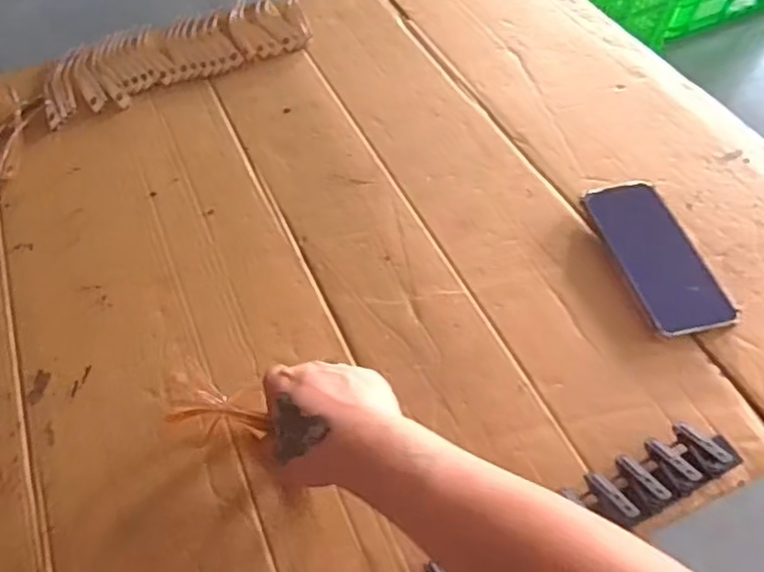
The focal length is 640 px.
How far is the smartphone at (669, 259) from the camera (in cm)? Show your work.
Opposite edges: (608, 186), (705, 331)
True size across the line of sight ≈ 16.1 cm
Size in the image = sqrt((705 - 608)^2 + (331 - 186)^2) = 174 px
Distance = focal length * true size / size in the image = 640 * 16.1 / 174 = 59.2 cm
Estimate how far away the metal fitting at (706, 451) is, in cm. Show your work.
Opposite edges: (682, 423), (723, 475)
True size across the line of sight ≈ 5.0 cm
Size in the image = sqrt((723 - 682)^2 + (475 - 423)^2) = 66 px
Distance = focal length * true size / size in the image = 640 * 5.0 / 66 = 48.5 cm
